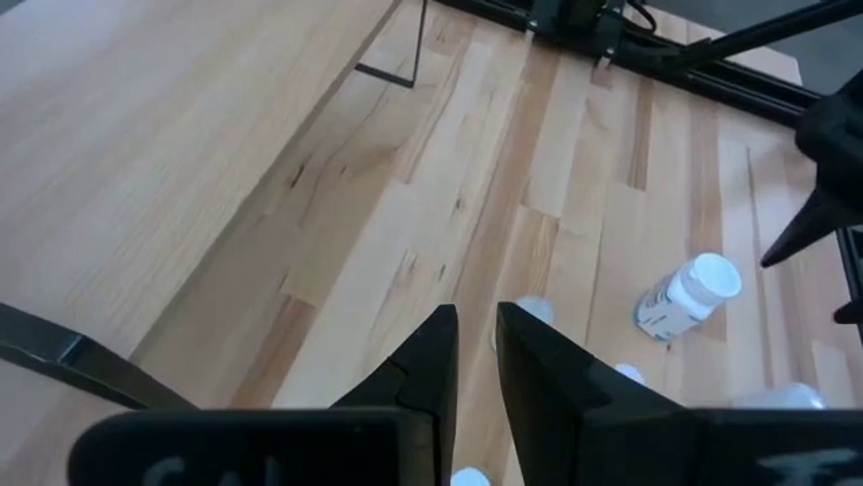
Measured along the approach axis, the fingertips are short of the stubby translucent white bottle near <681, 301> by 22 cm.
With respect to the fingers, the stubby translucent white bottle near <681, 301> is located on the right.
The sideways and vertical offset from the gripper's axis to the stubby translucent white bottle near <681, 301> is 19 cm to the right and 10 cm down.
